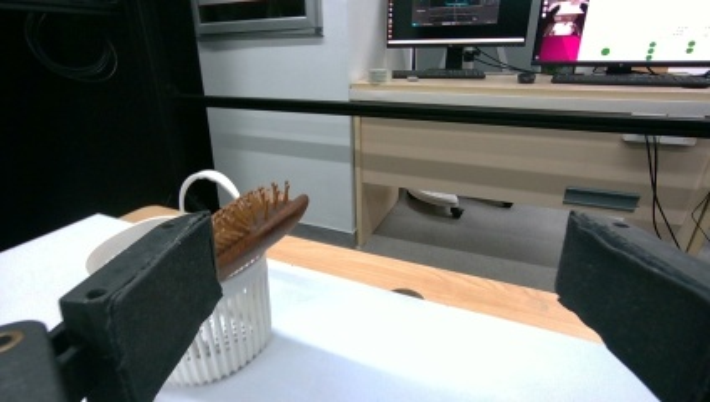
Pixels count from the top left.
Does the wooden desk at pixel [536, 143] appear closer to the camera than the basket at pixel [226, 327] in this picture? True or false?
false
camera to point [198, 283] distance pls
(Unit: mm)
84 mm
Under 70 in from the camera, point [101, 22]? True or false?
true
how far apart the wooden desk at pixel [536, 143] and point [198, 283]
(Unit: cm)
134.5 cm
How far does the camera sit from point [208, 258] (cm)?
8.8 cm
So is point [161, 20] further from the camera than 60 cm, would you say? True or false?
true
